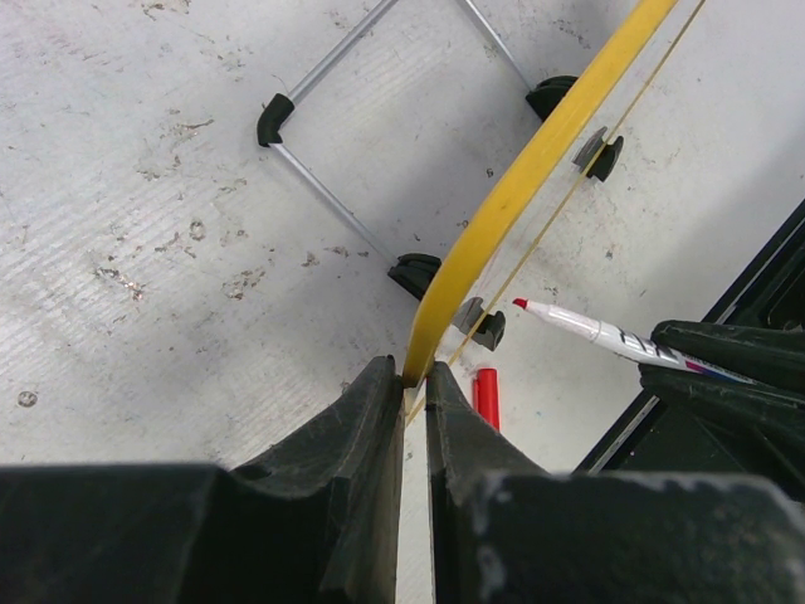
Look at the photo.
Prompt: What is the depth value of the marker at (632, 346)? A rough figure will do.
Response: Approx. 203 millimeters.

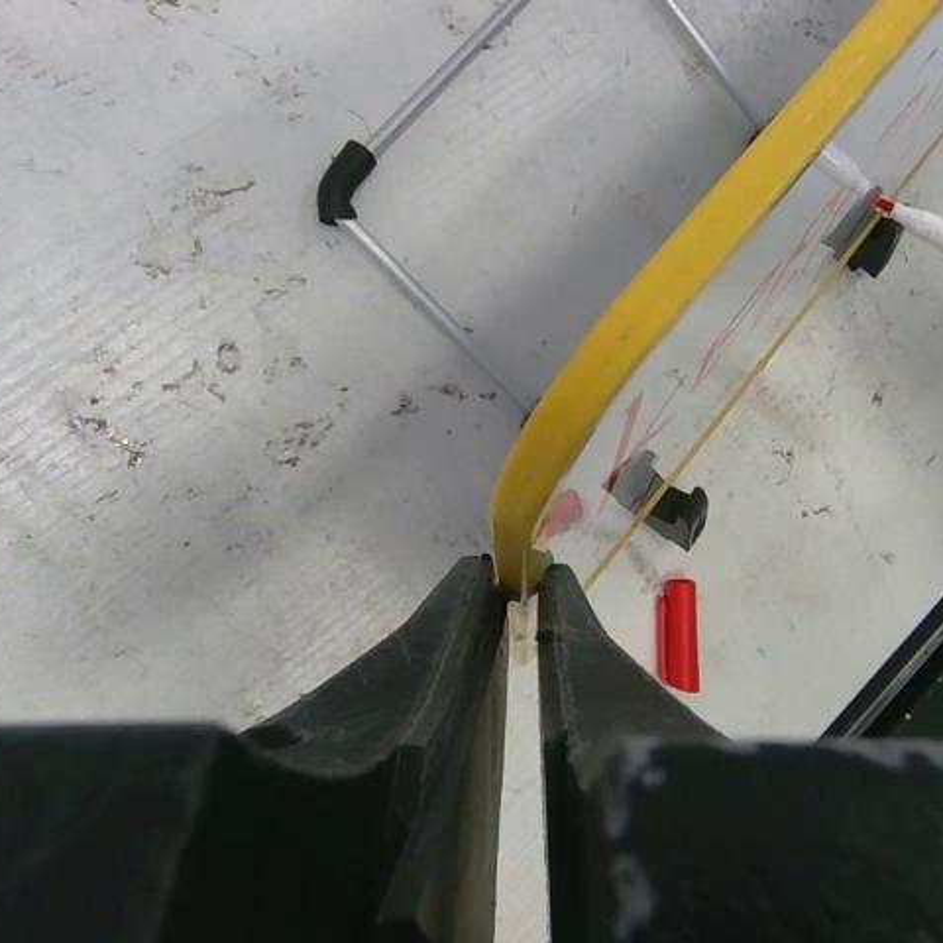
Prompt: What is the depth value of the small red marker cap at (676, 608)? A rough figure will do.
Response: Approx. 314 millimeters.

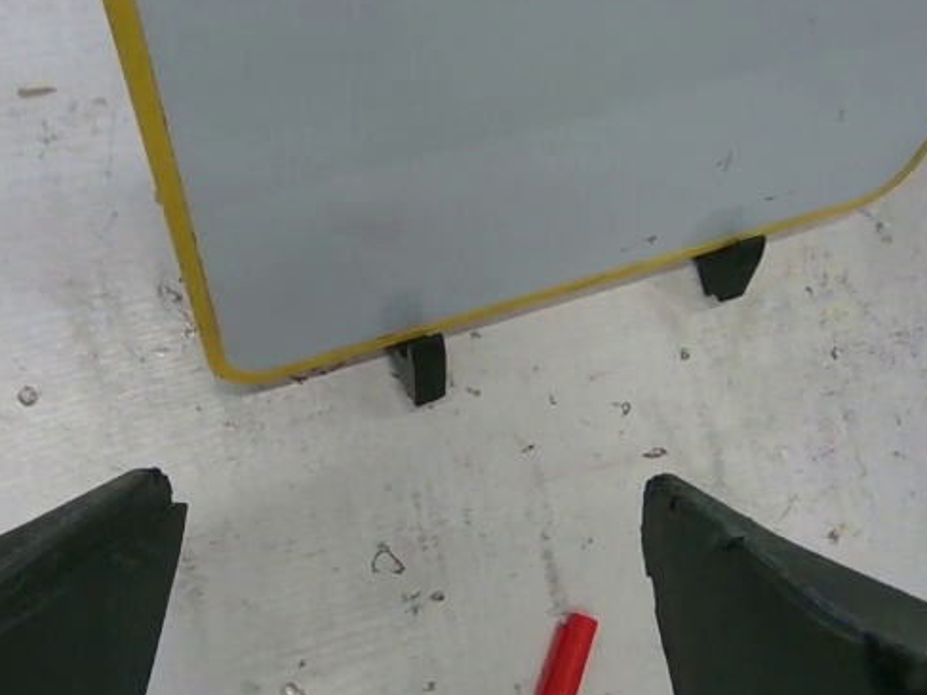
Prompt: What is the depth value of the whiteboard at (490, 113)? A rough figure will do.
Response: Approx. 219 millimeters.

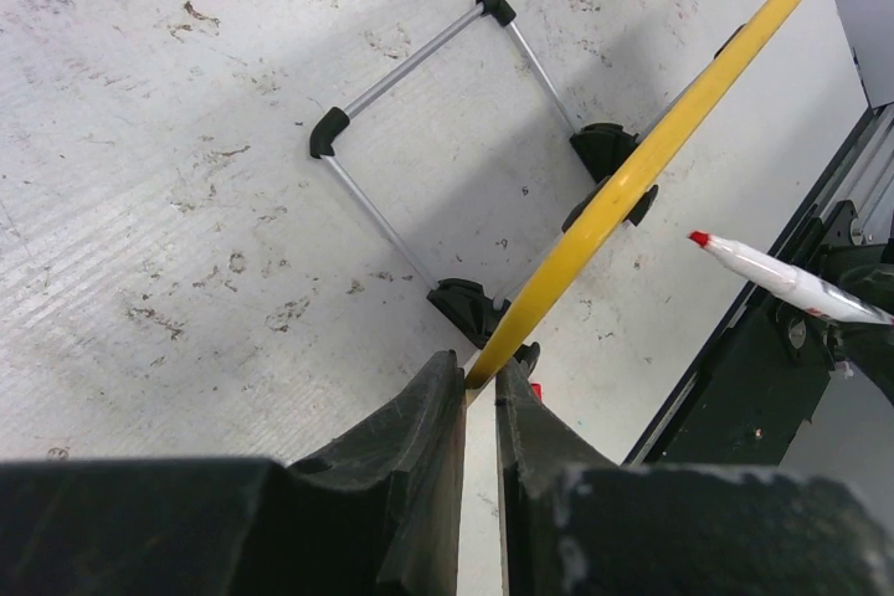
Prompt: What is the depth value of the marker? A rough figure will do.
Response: Approx. 147 millimeters.

